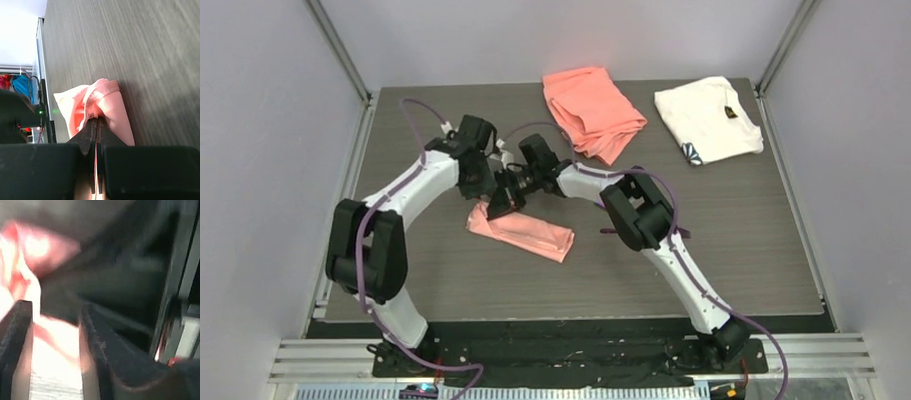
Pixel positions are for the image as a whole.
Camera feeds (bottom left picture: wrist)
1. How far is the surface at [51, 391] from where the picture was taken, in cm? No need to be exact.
26 centimeters
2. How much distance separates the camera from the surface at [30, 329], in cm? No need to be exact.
11 centimeters
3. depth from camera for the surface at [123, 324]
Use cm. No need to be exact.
18 centimeters
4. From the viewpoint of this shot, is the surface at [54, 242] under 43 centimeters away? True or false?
true
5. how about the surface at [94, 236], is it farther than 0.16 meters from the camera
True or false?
true
